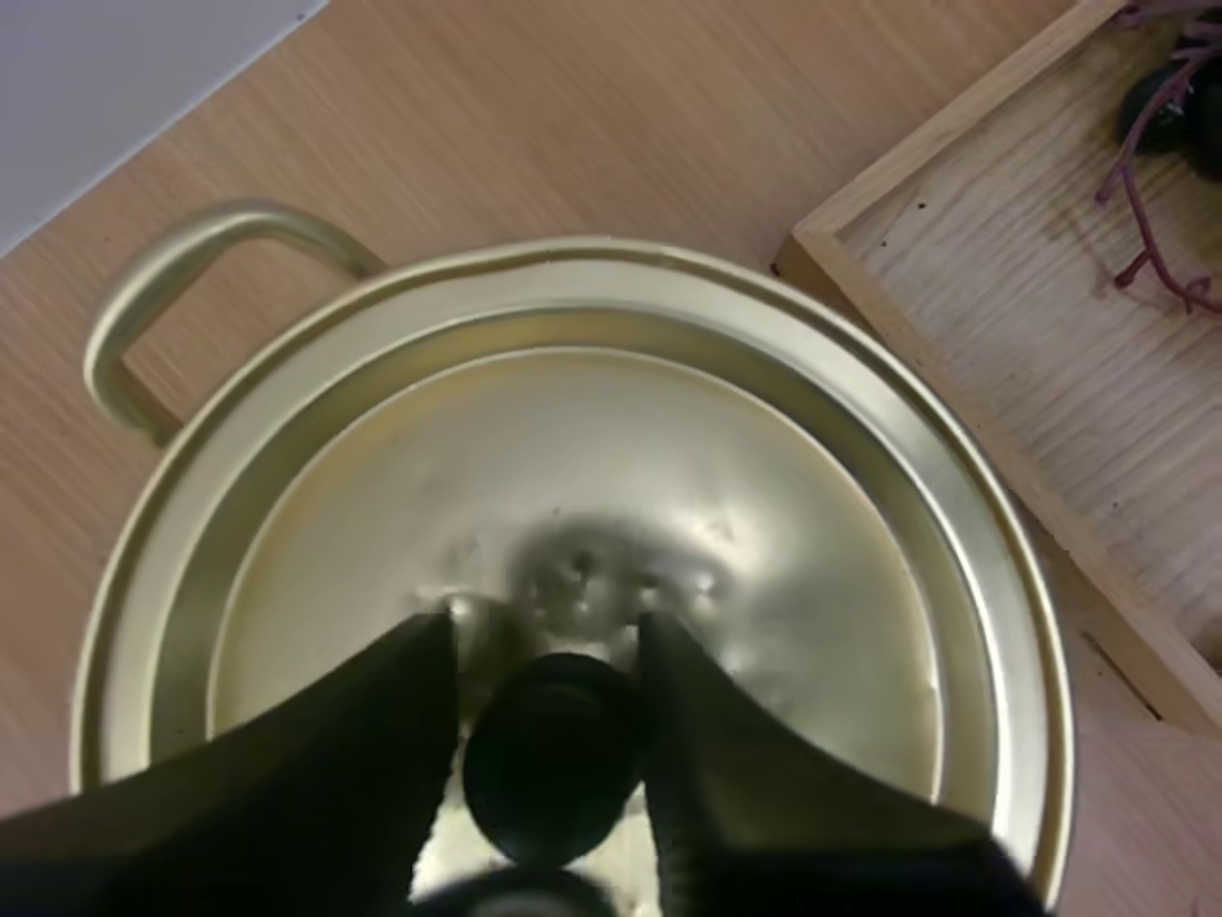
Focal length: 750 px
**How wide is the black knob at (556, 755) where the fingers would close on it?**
Around 24mm across.

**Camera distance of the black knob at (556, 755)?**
It's roughly 107mm from the lens.

